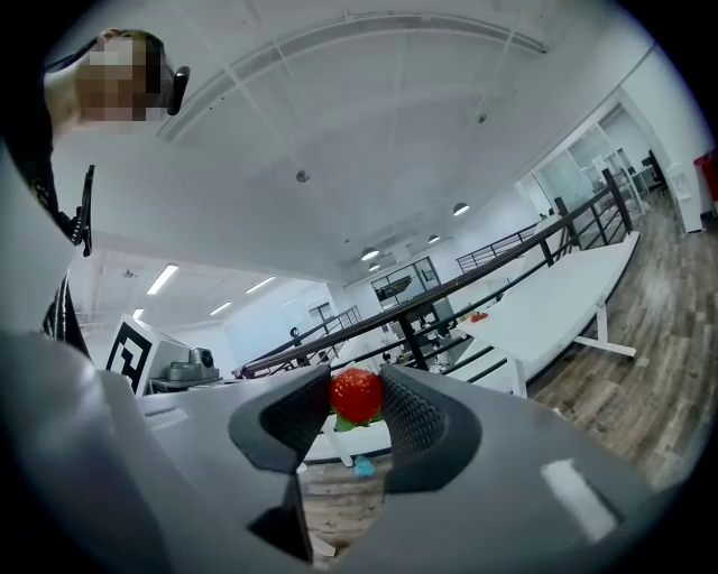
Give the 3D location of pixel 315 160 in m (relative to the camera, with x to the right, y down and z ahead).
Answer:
(-0.670, -1.934, 2.282)

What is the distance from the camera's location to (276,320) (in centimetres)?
608.5

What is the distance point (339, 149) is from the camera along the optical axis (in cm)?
230.3

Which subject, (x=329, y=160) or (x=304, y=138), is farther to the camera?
(x=329, y=160)

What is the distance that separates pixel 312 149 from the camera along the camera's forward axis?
2089mm

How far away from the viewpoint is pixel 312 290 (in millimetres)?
6210

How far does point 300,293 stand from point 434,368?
17.503 ft

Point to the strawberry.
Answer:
(357, 396)

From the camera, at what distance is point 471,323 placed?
85.7cm

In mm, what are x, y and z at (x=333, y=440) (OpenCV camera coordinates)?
(-186, 1190, 1003)

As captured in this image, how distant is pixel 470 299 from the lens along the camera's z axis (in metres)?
8.01

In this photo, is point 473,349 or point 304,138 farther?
point 473,349

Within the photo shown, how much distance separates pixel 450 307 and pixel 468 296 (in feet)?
3.76

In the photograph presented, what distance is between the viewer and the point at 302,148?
1.99 meters

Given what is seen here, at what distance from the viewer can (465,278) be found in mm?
1055

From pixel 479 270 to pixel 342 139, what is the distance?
8.759ft

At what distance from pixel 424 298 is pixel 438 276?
8.30 metres
